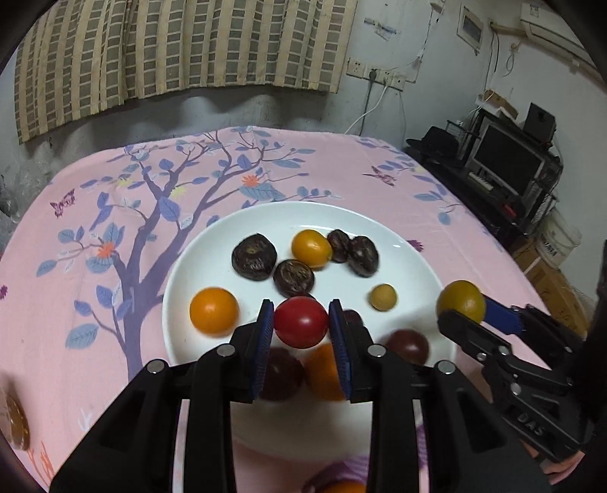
the yellow fruit near x=462, y=297 is the destination; in depth from the camera, the dark chestnut near x=253, y=255 goes closer
In camera directions, the dark chestnut near x=253, y=255 must be moved to the dark cherry near x=283, y=380 by 3.2 cm to the right, 7.6 cm down and 8.1 cm back.
The answer for where the white plate near x=302, y=428 is vertically in the image relative to the dark chestnut near x=253, y=255 is down.
The yellow fruit near x=462, y=297 lies, in relation to the white plate near x=302, y=428, on the right side of it in the image.
The vertical direction in the picture that takes the yellow fruit near x=462, y=297 to the dark cherry near x=283, y=380 is down.
Pushing the white plate near x=302, y=428 to the dark chestnut near x=253, y=255 moves it, in depth from the camera, farther
